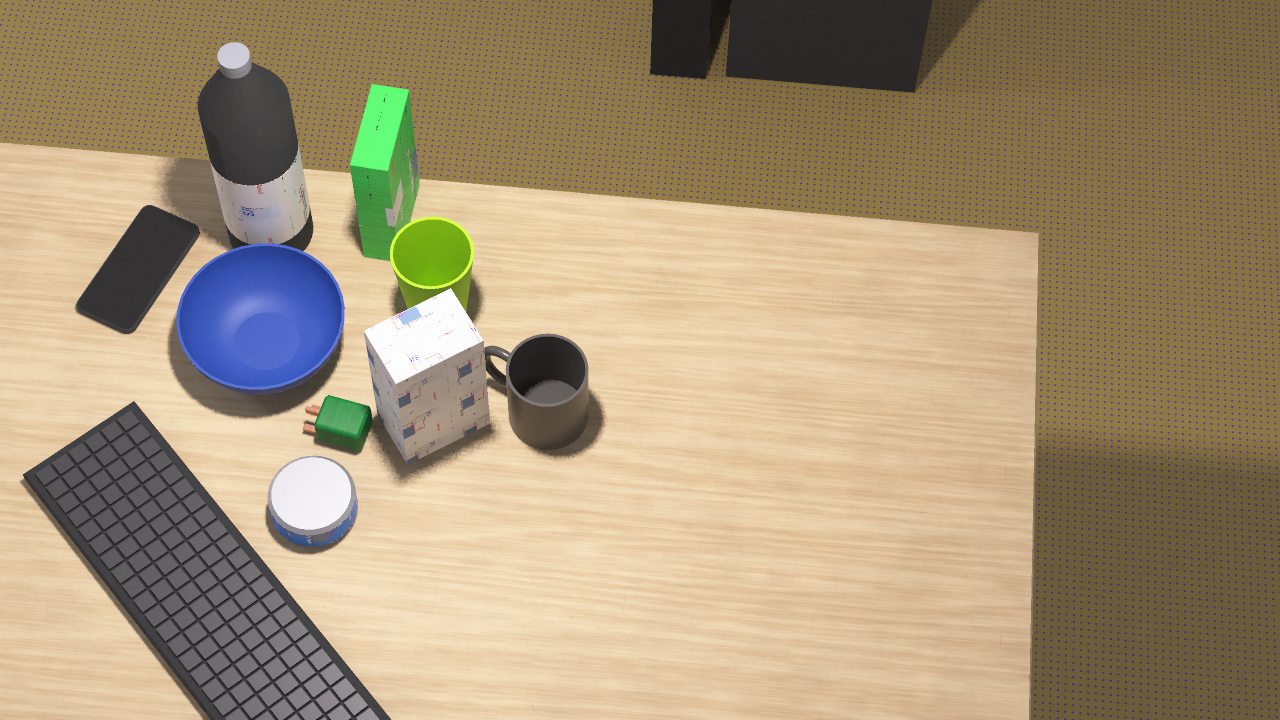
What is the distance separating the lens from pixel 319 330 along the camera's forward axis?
255.9 centimetres

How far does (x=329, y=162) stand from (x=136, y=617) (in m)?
1.41

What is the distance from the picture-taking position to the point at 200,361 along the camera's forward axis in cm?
251.9

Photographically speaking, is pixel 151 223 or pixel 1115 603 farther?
pixel 1115 603

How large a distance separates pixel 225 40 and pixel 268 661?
1.64 m

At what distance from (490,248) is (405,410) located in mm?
280

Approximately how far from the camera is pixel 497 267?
261.1 cm

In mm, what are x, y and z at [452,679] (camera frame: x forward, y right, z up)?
(2395, -177, -302)

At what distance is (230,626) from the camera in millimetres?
2402

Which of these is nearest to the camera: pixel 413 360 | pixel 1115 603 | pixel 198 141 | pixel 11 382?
pixel 413 360

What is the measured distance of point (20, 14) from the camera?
3823mm

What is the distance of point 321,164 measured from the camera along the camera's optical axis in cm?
370.4

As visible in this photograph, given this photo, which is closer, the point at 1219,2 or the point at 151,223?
the point at 151,223

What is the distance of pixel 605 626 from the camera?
242.4 centimetres

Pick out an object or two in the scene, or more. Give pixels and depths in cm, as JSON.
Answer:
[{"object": "plug", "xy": [340, 422], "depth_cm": 248.4}, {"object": "mug", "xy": [544, 389], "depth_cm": 254.0}]

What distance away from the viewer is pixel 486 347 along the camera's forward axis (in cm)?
248.3

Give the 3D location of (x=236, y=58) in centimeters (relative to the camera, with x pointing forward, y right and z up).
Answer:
(235.2, -37.5, 28.0)

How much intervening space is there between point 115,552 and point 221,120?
427 mm
